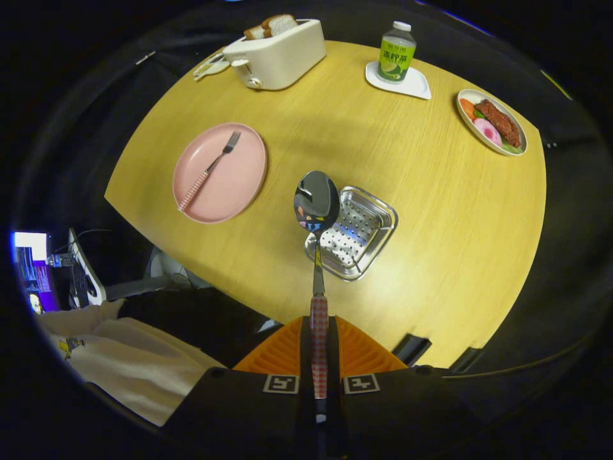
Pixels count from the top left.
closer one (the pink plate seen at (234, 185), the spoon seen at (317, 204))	The spoon
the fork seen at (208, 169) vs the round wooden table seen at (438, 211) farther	The fork
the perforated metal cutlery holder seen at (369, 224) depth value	29.9 cm
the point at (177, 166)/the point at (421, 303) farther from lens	The point at (177, 166)
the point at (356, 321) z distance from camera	29.5 cm
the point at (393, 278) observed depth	28.8 cm
